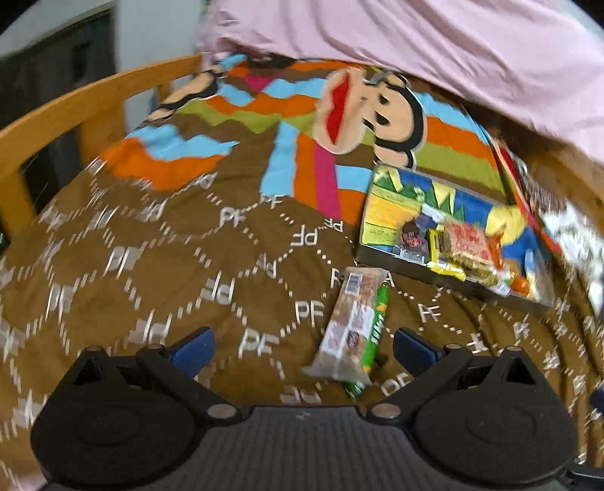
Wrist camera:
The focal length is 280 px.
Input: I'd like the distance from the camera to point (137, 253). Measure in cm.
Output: 21.7
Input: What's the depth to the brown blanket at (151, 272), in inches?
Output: 8.6
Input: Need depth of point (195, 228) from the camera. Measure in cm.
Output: 29.0
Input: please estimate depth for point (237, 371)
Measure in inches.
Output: 8.2
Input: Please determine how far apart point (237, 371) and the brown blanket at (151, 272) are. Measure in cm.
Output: 11.2
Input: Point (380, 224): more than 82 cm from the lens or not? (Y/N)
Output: N
